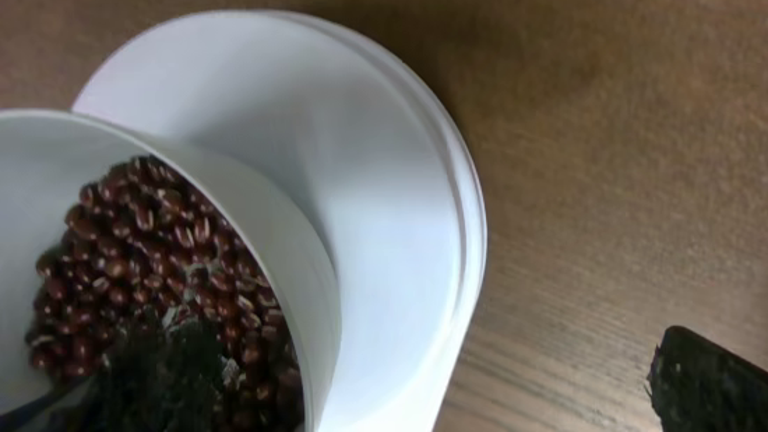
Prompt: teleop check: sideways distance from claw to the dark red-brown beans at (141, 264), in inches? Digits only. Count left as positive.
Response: 3.5

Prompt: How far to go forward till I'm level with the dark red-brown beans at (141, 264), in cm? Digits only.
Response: 3.8

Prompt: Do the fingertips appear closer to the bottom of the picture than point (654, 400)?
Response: no

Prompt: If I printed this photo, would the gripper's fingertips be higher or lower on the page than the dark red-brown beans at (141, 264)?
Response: lower

